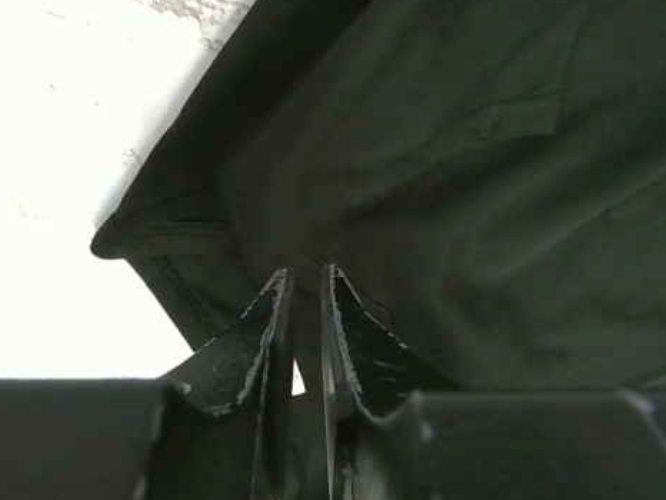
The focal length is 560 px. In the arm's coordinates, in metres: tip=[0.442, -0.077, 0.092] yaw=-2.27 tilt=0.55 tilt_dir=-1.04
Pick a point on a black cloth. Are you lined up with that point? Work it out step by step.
Black cloth: pixel (483, 102)
Spot straight below the gripper: (271, 191)
Error right in the picture ≈ 0.086 m
Error up in the picture ≈ 0.032 m
Picture right, in the arm's axes = (cos(yaw), sin(yaw)) = (cos(-2.27), sin(-2.27)) = (-0.644, -0.765)
Picture up, in the arm's axes = (-sin(yaw), cos(yaw)) = (0.765, -0.644)
Move = error right × picture right + error up × picture up = 0.086 × (-0.644, -0.765) + 0.032 × (0.765, -0.644) = (-0.031, -0.086) m
Target = tip + move = (0.442, -0.077) + (-0.031, -0.086) = (0.411, -0.163) m
Distance to move = √((-0.031)² + (-0.086)²) = 0.091 m
Lined up (within 0.02 m)? 0.091 ≥ 0.02, so no
